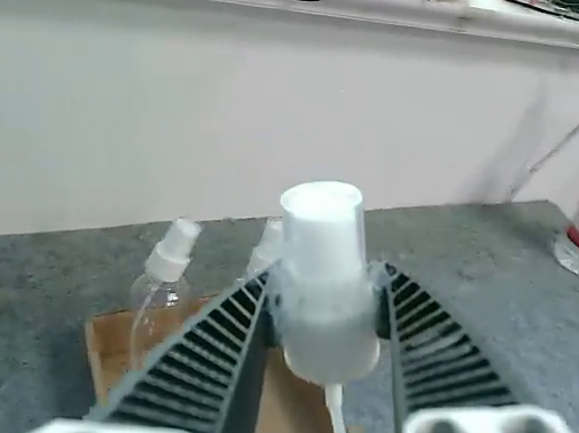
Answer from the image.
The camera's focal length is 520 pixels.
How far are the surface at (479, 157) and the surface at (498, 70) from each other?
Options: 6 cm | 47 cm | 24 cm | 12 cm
12 cm
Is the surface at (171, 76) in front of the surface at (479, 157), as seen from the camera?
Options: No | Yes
Yes
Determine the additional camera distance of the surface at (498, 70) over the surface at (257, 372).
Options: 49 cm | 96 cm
49 cm
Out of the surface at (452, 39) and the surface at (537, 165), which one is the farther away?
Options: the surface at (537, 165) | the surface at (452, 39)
the surface at (537, 165)
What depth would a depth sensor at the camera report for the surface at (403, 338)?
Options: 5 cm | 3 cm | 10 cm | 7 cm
10 cm
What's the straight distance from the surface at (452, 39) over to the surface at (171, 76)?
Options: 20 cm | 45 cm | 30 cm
30 cm
